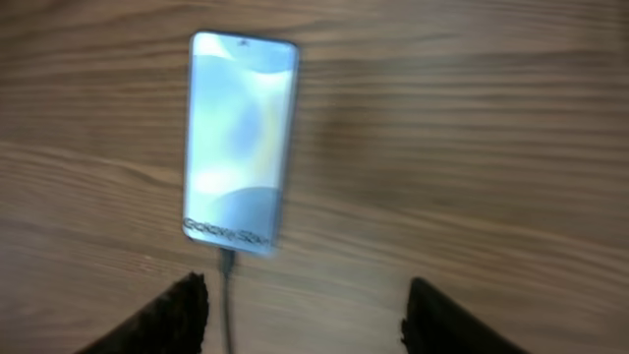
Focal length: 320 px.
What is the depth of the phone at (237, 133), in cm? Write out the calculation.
Physical span ≈ 15.6 cm
Opposite edges: (227, 247), (246, 36)
Span in the image = √((246 − 227)² + (247 − 36)²) = 212 px
Distance = focal length × physical span ÷ span in the image = 320 × 15.6 ÷ 212 = 23.5 cm
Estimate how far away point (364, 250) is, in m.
0.247
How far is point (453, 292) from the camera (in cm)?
24.5
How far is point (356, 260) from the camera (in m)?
0.249
